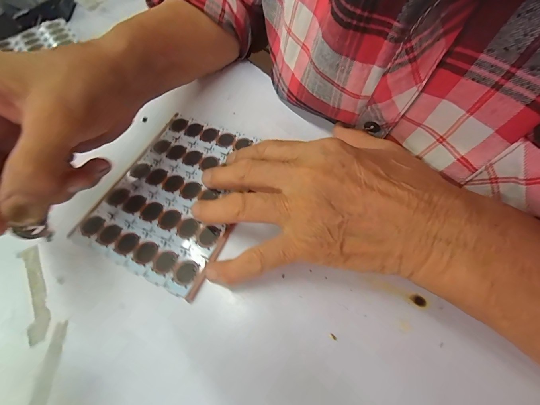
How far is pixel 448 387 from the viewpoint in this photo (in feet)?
0.485

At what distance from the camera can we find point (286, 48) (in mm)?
221

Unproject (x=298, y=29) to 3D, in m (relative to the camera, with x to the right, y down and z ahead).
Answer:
(0.022, -0.134, 0.203)

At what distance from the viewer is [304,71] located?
0.706 feet

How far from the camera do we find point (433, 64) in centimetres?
14.7

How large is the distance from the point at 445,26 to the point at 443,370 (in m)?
0.186

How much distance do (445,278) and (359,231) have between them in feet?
0.151

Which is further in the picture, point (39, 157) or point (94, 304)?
point (94, 304)

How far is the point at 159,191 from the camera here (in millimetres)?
223

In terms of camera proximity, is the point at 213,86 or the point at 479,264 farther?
the point at 213,86

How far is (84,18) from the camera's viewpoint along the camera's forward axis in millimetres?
394

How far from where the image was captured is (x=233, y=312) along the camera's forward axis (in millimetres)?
177

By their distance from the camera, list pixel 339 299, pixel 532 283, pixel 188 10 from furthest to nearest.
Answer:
1. pixel 188 10
2. pixel 339 299
3. pixel 532 283

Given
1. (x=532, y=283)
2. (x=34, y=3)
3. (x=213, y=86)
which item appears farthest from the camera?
(x=34, y=3)

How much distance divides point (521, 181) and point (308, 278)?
0.436ft

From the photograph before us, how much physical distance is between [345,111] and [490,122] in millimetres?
95

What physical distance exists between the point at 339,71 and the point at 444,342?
0.184 metres

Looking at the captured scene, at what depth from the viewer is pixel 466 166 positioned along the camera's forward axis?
16.2 cm

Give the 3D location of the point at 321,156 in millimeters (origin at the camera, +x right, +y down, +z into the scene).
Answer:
(32, -29, 161)

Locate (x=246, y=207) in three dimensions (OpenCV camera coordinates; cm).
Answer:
(-1.5, 0.3, 16.7)

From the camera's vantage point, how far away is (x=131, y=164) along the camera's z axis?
0.240 m

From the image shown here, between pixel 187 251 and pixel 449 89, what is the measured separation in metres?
0.200

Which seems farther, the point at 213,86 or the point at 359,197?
the point at 213,86
